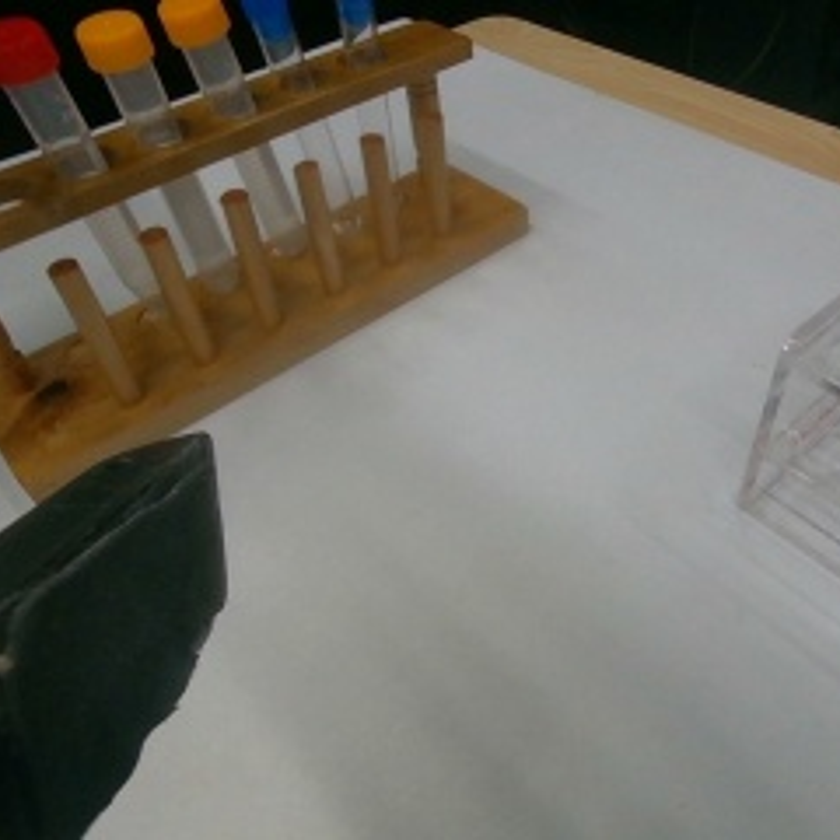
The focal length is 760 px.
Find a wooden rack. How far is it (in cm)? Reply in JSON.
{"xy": [75, 400], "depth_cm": 28.1}
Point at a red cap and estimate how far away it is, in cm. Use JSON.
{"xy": [12, 47], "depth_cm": 22.0}
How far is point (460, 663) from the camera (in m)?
0.222
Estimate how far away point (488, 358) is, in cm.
31.3
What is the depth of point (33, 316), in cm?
34.5
